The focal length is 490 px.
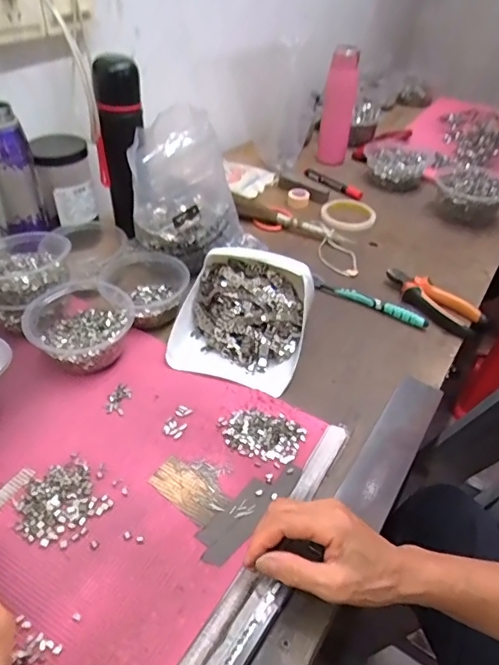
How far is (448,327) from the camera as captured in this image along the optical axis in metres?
0.65

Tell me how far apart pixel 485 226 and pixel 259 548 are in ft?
2.57

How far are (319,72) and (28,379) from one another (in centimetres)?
78.4

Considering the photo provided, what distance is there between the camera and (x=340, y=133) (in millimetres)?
1039

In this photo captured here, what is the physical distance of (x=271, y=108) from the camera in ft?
3.26

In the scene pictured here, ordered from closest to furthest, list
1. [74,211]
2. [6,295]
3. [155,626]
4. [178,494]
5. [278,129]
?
[155,626] → [178,494] → [6,295] → [74,211] → [278,129]

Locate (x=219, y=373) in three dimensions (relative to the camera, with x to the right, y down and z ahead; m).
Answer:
(-0.036, 0.048, 0.576)

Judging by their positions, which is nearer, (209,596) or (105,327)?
(209,596)

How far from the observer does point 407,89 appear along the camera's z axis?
1.35 metres

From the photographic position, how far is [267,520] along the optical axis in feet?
1.26

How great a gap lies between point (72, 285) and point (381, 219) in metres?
0.57

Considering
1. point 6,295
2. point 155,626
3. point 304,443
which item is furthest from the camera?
point 6,295

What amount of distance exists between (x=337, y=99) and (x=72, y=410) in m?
0.82

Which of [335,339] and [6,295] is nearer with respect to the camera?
[6,295]

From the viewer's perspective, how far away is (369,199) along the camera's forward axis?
0.93m

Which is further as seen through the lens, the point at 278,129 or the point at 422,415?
the point at 278,129

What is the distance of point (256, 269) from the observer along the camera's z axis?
0.64 m

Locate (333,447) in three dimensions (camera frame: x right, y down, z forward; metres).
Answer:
(0.085, 0.117, 0.490)

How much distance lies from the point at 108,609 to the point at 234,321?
1.069 ft

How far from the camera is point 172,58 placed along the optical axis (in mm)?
949

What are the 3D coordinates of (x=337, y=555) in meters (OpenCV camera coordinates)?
(0.065, 0.166, 0.361)

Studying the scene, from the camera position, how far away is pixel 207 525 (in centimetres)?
42.8

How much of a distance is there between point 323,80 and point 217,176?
1.392ft
